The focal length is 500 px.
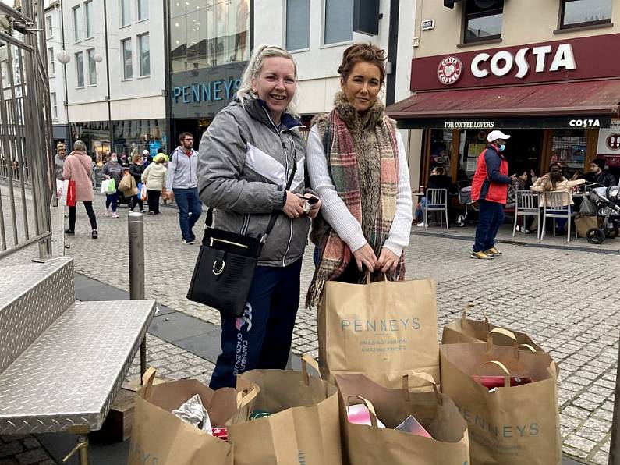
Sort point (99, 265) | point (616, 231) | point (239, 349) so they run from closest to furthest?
point (239, 349), point (99, 265), point (616, 231)

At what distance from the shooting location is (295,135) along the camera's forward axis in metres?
2.43

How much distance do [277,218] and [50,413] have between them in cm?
115

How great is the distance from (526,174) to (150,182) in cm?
903

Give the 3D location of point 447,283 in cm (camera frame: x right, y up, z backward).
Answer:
(167, -62, -609)

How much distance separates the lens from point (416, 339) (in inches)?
79.1

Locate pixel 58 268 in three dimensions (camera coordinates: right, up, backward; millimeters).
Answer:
(-1287, -185, -2555)

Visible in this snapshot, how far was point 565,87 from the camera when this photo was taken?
10.3 metres

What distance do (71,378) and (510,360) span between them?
1.75 m

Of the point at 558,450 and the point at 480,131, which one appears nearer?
the point at 558,450

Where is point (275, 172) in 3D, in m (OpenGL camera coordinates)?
(-0.16, 0.27, -2.26)

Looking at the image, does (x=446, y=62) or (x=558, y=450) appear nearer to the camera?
(x=558, y=450)

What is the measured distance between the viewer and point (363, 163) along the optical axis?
91.9 inches

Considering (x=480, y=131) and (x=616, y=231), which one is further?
(x=480, y=131)

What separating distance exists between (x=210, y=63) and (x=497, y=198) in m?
15.4

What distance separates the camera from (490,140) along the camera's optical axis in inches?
293

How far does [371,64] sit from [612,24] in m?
9.93

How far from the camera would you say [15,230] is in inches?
100

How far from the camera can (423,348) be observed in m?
2.02

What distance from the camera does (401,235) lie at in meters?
2.38

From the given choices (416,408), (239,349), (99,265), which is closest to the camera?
(416,408)

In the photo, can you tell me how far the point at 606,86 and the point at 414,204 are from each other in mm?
5146

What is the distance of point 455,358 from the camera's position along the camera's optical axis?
7.03 ft
